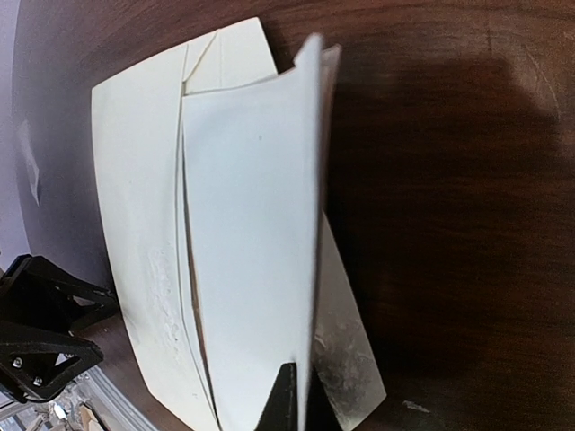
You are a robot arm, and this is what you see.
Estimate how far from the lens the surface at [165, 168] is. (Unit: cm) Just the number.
11.0
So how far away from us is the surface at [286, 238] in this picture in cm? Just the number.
8.4
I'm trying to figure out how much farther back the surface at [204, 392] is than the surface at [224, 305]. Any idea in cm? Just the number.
3.1
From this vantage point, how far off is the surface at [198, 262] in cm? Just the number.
11.0
